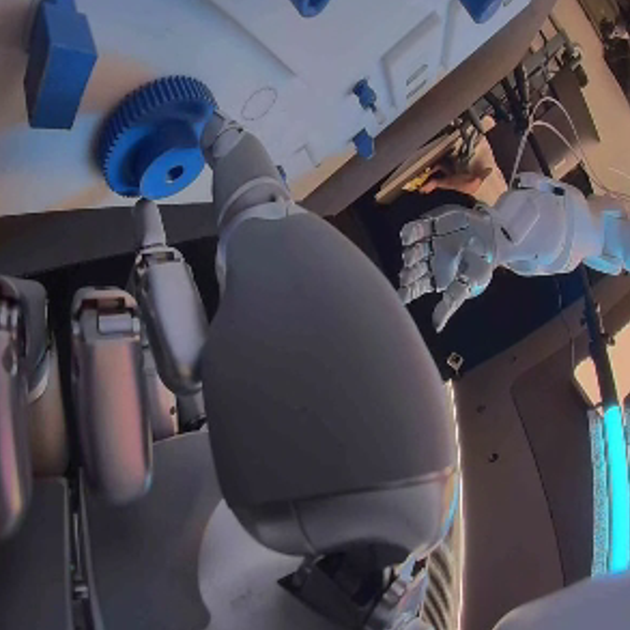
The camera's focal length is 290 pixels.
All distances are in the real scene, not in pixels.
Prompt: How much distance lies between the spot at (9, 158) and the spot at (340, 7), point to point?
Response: approx. 5.7 inches

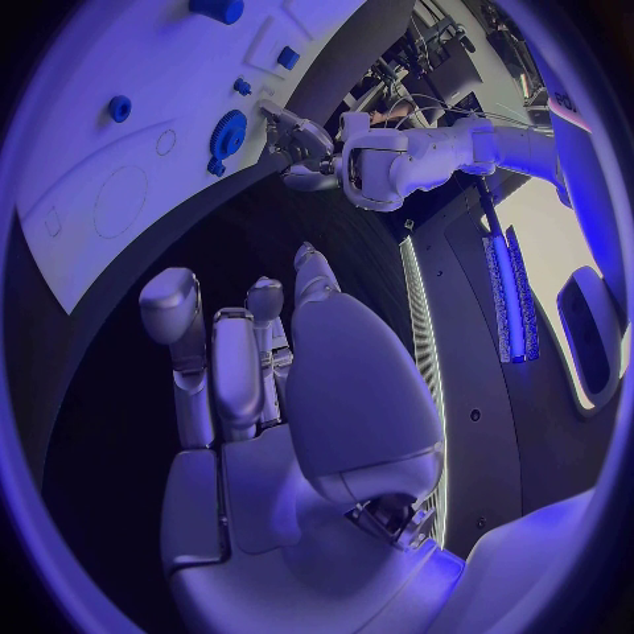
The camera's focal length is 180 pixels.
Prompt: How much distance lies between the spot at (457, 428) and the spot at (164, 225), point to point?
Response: approx. 62.7 inches

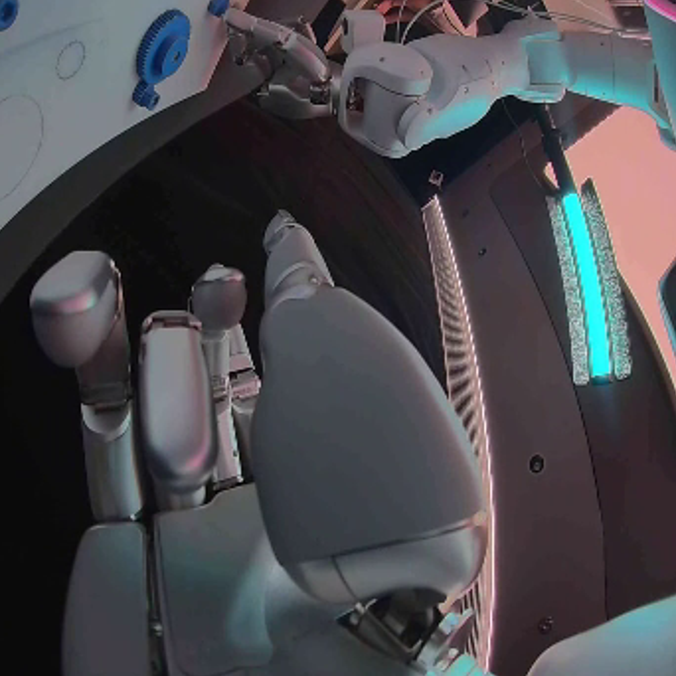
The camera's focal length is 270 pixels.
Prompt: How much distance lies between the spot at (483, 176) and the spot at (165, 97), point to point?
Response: approx. 99.8 inches

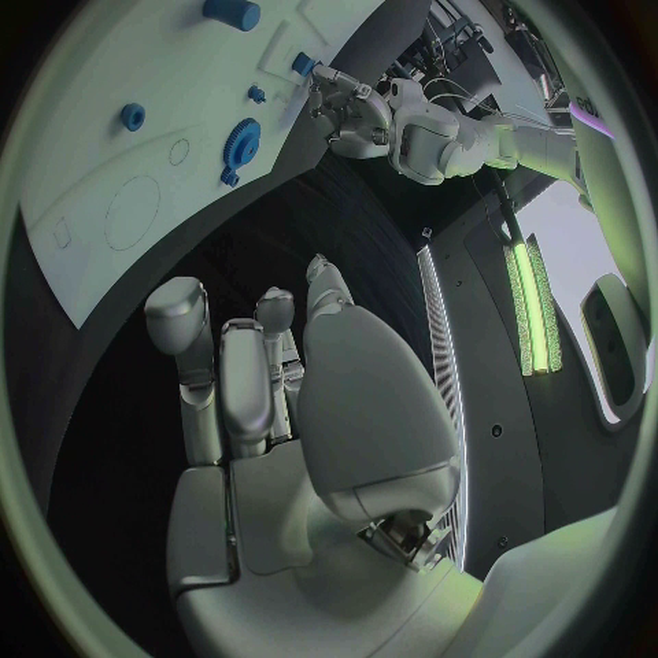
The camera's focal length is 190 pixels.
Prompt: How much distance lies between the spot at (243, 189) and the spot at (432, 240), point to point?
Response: approx. 102.5 inches

